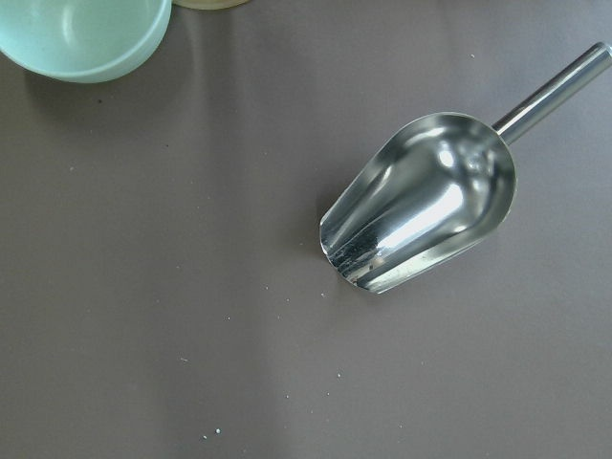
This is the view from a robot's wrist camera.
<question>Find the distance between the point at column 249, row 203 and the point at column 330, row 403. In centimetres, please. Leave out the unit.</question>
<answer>16.8</answer>
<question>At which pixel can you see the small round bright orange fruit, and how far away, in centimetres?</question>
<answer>No small round bright orange fruit in this image</answer>
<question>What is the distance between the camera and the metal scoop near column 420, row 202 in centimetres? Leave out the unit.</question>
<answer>32.4</answer>
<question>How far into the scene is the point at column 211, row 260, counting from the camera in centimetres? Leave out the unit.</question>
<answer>34.8</answer>
